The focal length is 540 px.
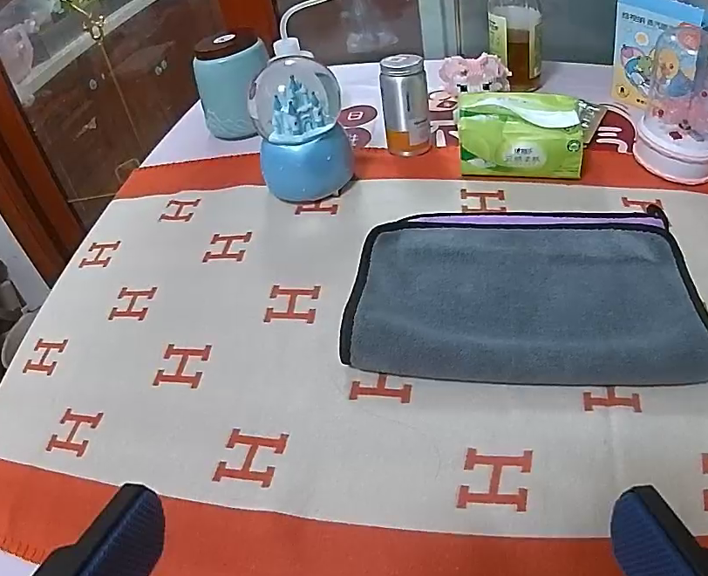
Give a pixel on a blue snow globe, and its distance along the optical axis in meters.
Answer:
(303, 140), 0.535 meters

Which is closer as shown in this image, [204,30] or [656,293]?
[656,293]

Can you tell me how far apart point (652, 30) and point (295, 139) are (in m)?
0.483

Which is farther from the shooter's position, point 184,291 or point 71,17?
point 71,17

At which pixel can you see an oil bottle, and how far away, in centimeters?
(514, 27), 64.1 centimeters

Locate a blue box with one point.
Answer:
(661,18)

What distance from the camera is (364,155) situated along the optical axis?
63.1 cm

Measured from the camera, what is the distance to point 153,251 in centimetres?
56.9

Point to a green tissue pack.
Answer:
[521, 145]

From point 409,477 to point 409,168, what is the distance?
36.7 centimetres

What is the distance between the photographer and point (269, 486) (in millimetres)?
354

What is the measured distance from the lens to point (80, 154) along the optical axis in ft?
3.873

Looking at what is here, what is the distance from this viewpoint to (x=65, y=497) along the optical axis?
36.6 centimetres

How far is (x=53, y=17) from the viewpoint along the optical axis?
2.985ft

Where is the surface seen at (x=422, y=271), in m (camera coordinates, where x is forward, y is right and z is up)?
(0.465, 0.059, 0.014)

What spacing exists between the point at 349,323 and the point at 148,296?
23.6 centimetres

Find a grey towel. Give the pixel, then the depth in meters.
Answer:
[530, 302], 0.424 meters

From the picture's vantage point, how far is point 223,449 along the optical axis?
0.381 m

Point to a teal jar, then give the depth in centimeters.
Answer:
[229,84], 66.2 centimeters

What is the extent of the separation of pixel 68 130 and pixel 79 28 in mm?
283

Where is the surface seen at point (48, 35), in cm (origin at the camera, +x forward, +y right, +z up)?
(94.1, -66.8, 56.4)

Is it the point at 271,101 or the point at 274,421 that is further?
the point at 271,101

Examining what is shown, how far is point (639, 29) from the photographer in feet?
1.903
